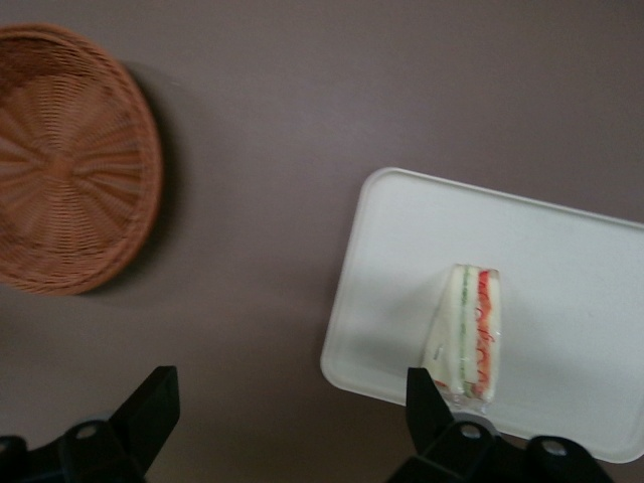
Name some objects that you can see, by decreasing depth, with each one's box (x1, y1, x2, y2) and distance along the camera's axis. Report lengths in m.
1. brown wicker basket: [0, 24, 162, 295], 0.459 m
2. white tray: [321, 168, 644, 463], 0.427 m
3. wrapped sandwich: [423, 265, 500, 409], 0.360 m

